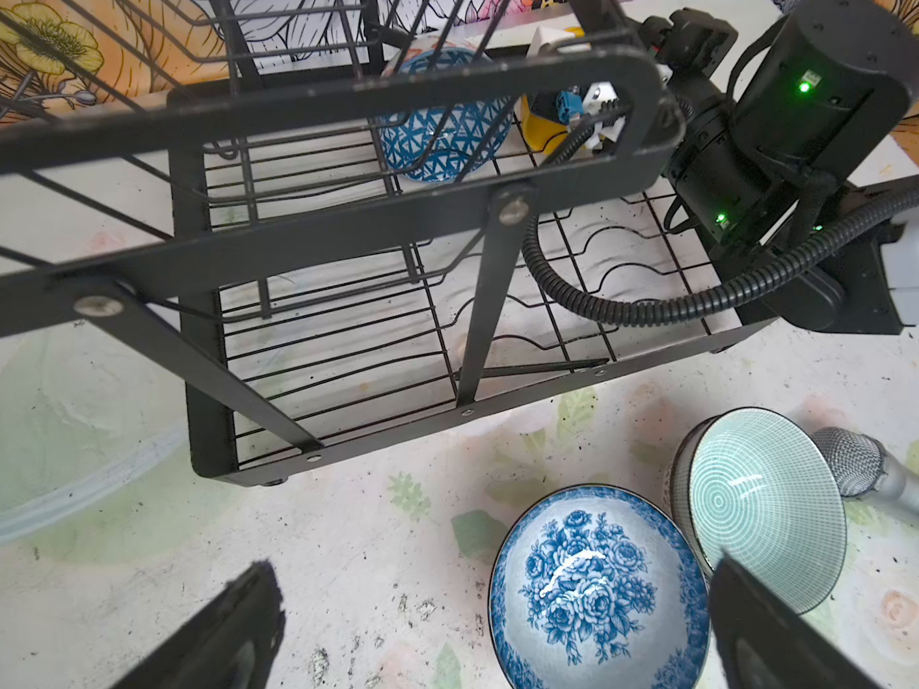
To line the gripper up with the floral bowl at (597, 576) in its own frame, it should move 0.067 m right and 0.166 m down.
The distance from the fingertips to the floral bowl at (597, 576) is 0.219 m.
